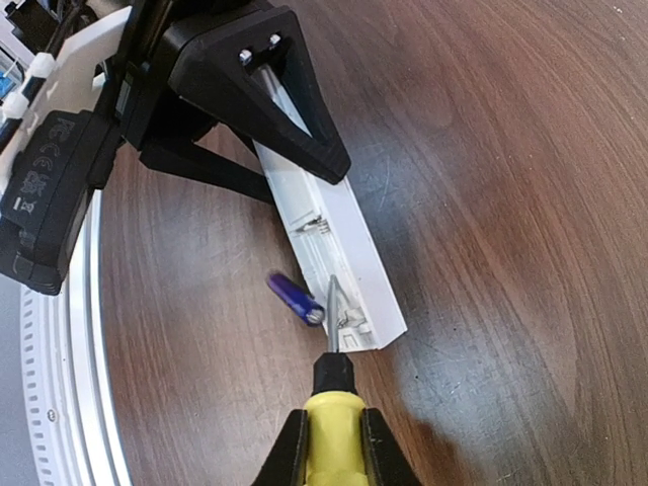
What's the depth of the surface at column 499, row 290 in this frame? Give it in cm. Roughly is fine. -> 16
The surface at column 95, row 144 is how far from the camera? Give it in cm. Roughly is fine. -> 8
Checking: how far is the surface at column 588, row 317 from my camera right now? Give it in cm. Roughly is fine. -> 14
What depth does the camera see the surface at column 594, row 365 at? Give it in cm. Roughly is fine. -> 13
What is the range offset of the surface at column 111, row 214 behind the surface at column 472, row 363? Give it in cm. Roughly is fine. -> 9
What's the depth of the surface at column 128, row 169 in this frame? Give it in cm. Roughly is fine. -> 25
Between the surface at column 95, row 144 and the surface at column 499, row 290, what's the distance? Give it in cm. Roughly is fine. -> 18
